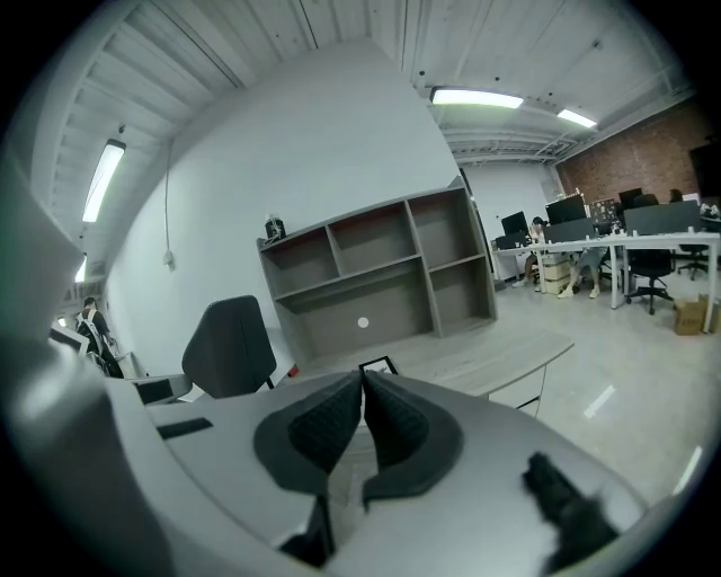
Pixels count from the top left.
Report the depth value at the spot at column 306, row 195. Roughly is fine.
29 inches

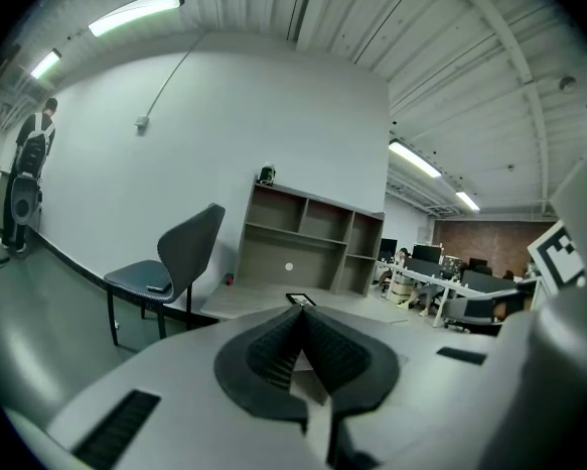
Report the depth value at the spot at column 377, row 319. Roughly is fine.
26 inches

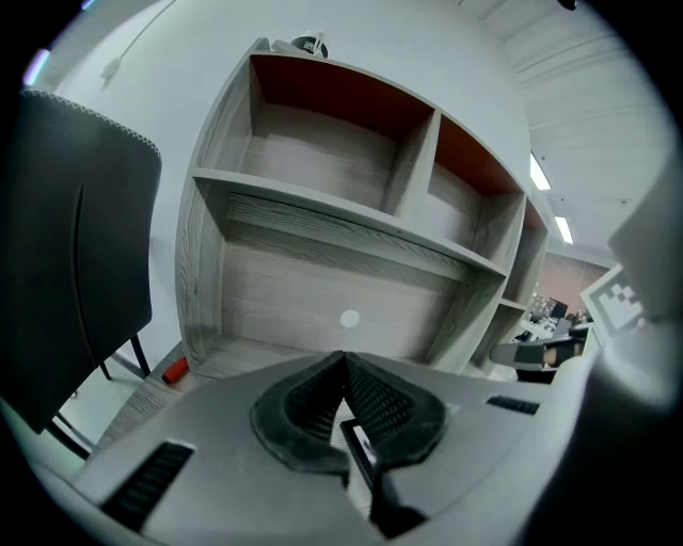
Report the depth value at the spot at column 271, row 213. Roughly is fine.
11 inches

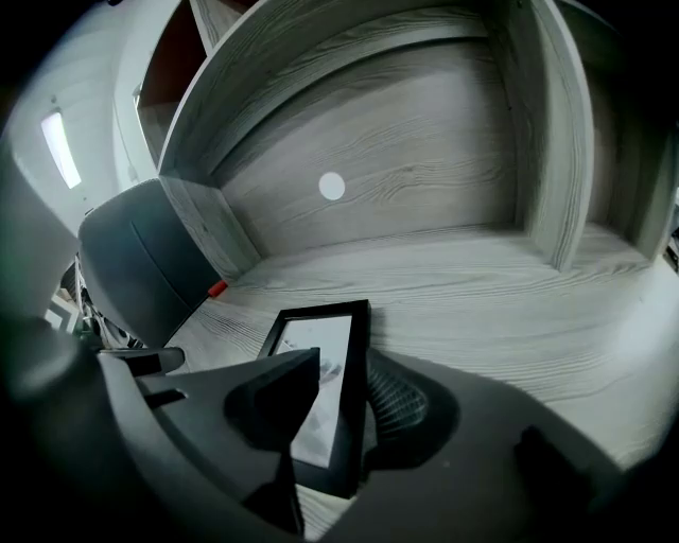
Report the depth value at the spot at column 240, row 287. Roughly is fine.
13 inches

